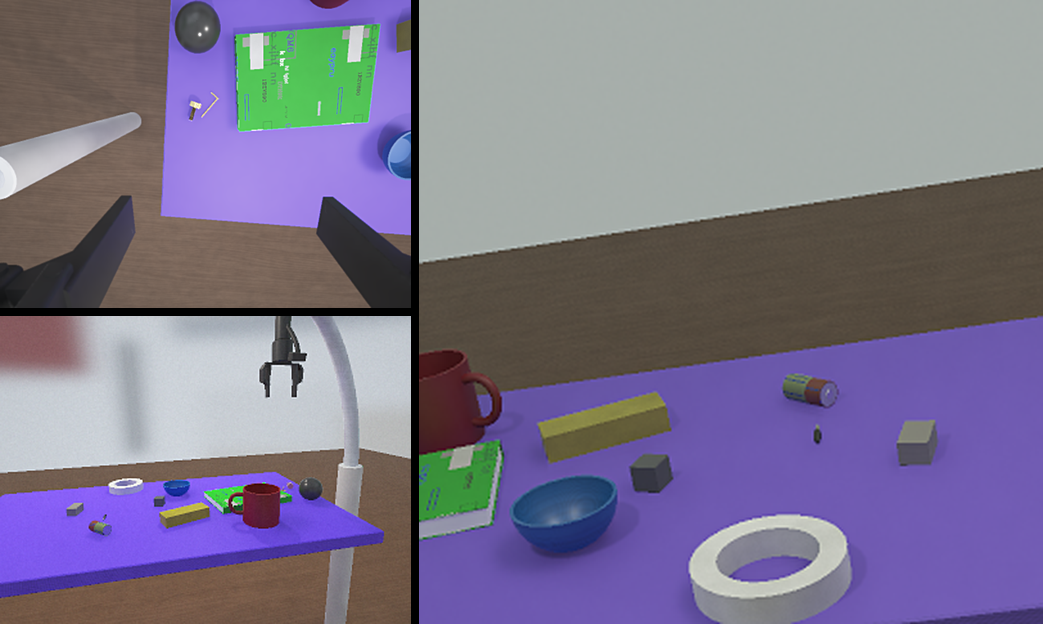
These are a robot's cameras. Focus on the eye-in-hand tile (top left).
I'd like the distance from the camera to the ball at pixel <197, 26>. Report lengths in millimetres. Approx. 292 millimetres.
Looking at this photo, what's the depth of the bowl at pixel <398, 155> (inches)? Approx. 16.0 inches.
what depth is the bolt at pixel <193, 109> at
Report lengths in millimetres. Approx. 373 millimetres.
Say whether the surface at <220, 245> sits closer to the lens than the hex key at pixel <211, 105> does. No.
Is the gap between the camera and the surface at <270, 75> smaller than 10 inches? No.
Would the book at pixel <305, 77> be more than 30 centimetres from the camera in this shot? Yes.
